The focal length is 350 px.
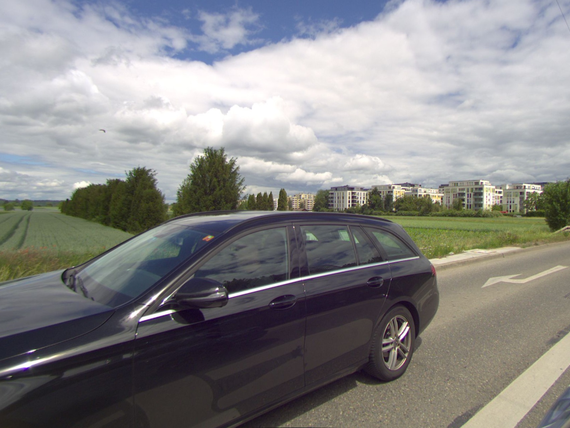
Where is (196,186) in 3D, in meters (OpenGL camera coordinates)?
(-4.37, 1.30, -17.43)

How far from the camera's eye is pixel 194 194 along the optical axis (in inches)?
691

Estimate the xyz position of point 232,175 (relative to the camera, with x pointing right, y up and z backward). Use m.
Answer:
(-2.71, 1.90, -18.04)

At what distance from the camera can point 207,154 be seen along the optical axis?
709 inches

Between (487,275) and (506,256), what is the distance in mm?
4001

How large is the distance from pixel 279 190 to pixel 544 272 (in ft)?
70.2

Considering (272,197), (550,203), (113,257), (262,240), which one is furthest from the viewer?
(272,197)

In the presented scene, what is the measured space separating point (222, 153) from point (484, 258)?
12.2 meters

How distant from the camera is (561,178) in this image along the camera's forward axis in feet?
74.6

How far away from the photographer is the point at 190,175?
731 inches

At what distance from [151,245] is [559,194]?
2689 centimetres

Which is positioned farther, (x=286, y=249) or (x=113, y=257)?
(x=286, y=249)

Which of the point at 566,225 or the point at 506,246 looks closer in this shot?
the point at 506,246

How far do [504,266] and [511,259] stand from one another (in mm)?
1628

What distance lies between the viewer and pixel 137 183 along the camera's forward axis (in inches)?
1219

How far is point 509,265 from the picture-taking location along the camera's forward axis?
9226 mm

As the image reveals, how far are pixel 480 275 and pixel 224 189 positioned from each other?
1228 centimetres

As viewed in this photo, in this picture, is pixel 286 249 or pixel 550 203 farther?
pixel 550 203

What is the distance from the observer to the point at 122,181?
37248 mm

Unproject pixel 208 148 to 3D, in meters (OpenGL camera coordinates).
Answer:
(-3.81, 3.13, -17.55)

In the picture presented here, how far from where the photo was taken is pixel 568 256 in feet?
36.9

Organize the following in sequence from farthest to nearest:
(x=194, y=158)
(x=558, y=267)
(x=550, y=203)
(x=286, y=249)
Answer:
(x=550, y=203) → (x=194, y=158) → (x=558, y=267) → (x=286, y=249)

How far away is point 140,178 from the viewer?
1212 inches
